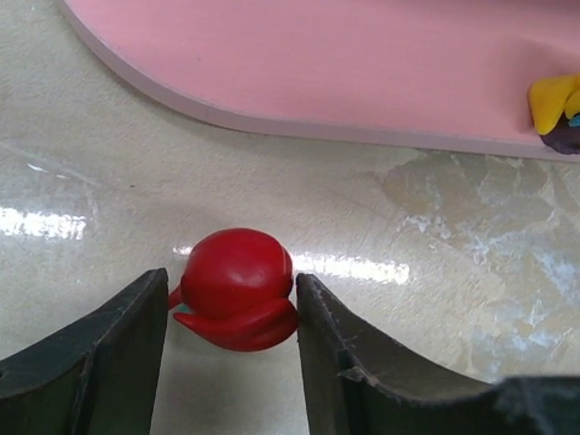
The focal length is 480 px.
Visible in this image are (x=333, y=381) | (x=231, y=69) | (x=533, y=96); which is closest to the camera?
(x=333, y=381)

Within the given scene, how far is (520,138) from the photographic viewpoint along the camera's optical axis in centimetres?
18.7

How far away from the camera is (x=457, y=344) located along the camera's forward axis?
0.646 feet

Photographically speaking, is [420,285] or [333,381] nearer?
[333,381]

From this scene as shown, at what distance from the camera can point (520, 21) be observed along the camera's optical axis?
0.20 m

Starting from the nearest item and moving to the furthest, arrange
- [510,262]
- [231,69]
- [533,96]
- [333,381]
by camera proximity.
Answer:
[333,381] → [231,69] → [533,96] → [510,262]

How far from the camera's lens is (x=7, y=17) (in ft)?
0.56

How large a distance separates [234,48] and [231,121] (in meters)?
0.02

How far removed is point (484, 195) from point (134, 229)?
14.8 cm

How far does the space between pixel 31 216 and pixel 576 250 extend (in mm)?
227

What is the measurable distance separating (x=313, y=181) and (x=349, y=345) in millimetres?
107

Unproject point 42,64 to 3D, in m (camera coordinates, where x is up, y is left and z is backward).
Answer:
(0.057, 0.092, -0.170)

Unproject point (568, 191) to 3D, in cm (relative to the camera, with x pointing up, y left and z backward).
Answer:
(1.2, -12.7, -22.6)

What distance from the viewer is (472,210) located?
0.689ft

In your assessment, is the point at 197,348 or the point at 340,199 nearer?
the point at 197,348

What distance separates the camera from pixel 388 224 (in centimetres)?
19.8

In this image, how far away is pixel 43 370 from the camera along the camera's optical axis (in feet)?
0.25

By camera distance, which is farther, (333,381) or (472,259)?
(472,259)

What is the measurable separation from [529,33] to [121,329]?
0.19 m

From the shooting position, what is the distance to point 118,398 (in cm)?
9.1

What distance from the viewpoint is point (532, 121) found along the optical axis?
186 millimetres

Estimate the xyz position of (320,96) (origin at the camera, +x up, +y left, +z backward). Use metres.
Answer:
(0.042, -0.010, -0.167)
